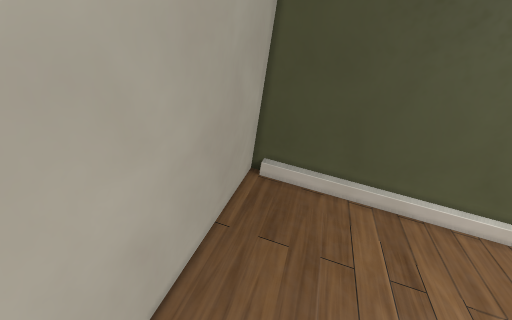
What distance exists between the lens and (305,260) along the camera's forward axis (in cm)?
90.6

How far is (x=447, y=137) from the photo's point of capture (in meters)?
1.084

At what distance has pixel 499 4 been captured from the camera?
854mm

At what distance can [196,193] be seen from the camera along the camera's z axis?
738 mm

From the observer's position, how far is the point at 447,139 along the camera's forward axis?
3.567 feet

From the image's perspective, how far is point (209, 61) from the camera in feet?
1.951

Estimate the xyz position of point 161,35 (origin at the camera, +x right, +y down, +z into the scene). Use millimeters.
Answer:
(-164, -216, 406)

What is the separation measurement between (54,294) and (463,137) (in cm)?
146.5

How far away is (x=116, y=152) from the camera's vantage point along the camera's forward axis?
37.8cm

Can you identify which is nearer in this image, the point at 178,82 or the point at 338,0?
the point at 178,82

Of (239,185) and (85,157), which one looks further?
(239,185)

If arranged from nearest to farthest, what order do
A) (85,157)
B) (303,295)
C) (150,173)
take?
1. (85,157)
2. (150,173)
3. (303,295)

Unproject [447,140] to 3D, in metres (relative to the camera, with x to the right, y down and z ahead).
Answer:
(0.892, -0.091, 1.089)

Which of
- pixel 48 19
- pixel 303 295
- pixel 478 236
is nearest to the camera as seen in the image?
pixel 48 19

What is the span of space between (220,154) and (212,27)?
1.379 feet

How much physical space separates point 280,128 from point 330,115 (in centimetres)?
27.1

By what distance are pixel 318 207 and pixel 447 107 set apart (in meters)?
0.730

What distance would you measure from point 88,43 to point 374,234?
3.970 ft

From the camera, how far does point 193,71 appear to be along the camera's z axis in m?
0.535

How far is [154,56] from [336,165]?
3.632 feet

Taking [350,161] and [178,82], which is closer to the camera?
[178,82]

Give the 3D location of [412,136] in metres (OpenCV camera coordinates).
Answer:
(0.753, -0.113, 1.124)

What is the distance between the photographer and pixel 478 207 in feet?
3.862
